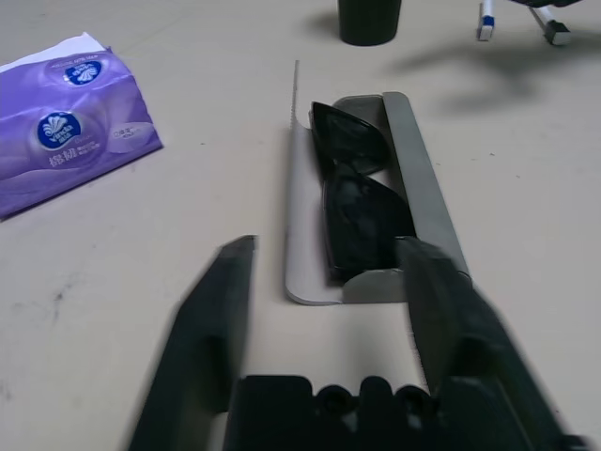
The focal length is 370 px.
Q: How far away does the point at 478,359 sit from the point where this was shot?
A: About 0.076 meters from the camera.
Q: What's the range from the camera to the point at 369,59?
A: 0.346 meters from the camera.
Q: How far is the point at 190,189 from where the picture was taken?
A: About 0.243 meters from the camera.
Q: Need to know the nearer one: the point at 233,100 or the point at 555,252.
A: The point at 555,252, I think.
Q: Could you check which is nearer to the camera, the point at 556,276 or the point at 165,155?
A: The point at 556,276, I think.
